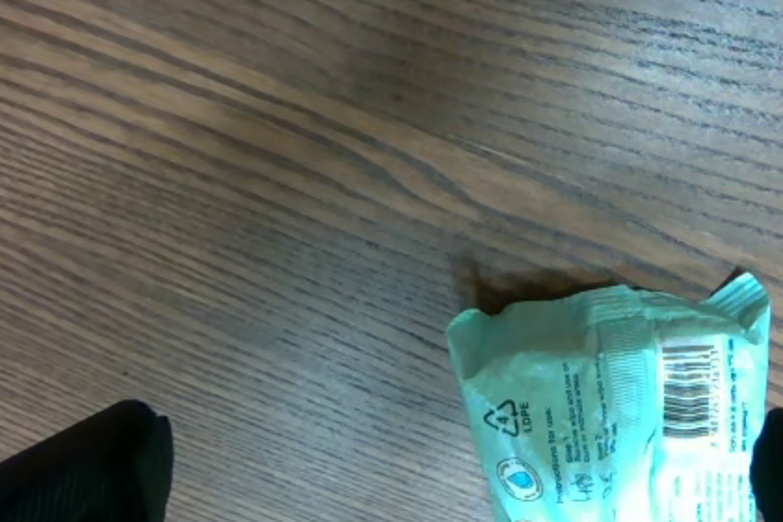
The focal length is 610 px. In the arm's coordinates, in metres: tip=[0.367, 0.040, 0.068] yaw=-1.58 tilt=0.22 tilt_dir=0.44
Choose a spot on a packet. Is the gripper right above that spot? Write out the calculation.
Packet: at (610, 374)
Spot straight below the gripper: (474, 275)
Error right in the image ≈ 0.035 m
Error up in the image ≈ -0.019 m
Image right, in the arm's axes = (cos(yaw), sin(yaw)) = (cos(-1.58), sin(-1.58)) = (-0.009, -1.000)
Image up, in the arm's axes = (-sin(yaw), cos(yaw)) = (1.000, -0.009)
Move = error right · image right + error up · image up = 0.035 · (-0.009, -1.000) + (-0.019) · (1.000, -0.009) = (-0.019, -0.035) m
New position = tip + move = (0.367, 0.040) + (-0.019, -0.035) = (0.348, 0.005) m
Length of the move = √((-0.019)² + (-0.035)²) = 0.040 m
Lined up (within 0.02 m)? 0.040 ≥ 0.02, so no
